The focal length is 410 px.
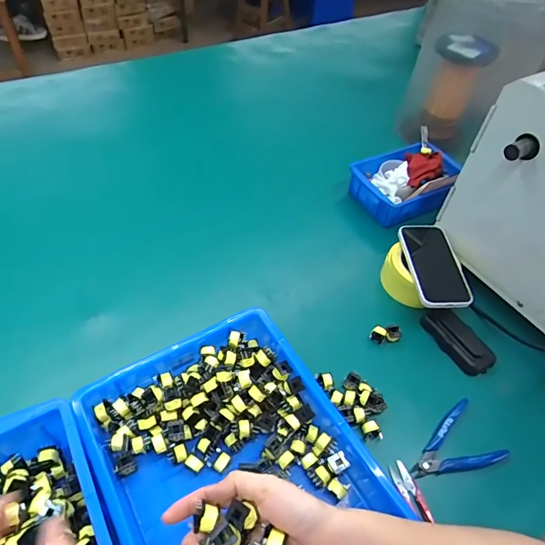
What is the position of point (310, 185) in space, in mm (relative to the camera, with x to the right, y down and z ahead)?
(80, -183, 856)

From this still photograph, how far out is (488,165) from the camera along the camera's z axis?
50.4 cm

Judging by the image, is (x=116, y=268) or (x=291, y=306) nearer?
(x=291, y=306)

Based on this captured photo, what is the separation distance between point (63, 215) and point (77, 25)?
1943 millimetres

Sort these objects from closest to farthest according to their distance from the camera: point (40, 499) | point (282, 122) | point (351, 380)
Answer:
point (40, 499) < point (351, 380) < point (282, 122)

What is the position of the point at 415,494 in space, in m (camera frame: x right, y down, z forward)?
(0.160, 0.249, 0.456)

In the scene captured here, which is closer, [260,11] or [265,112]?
[265,112]

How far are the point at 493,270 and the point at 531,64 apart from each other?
31.2cm

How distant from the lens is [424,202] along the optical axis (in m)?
0.640

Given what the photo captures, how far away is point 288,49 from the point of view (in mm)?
1113

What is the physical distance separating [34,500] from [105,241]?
47.0cm

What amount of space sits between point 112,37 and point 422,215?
7.331ft

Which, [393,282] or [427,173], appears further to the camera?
[427,173]

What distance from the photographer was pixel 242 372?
1.498 feet

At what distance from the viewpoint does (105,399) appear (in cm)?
45.9

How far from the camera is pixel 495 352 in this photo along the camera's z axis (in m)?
0.569

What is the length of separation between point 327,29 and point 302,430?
43.27 inches

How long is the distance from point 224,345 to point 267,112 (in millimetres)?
584

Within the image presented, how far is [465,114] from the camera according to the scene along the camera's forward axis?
0.788 metres

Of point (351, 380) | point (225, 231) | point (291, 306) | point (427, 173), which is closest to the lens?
point (351, 380)

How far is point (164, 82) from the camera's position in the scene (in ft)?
3.107

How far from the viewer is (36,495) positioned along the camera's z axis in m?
0.382

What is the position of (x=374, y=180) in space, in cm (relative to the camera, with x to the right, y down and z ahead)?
(18.3, -16.5, 72.9)
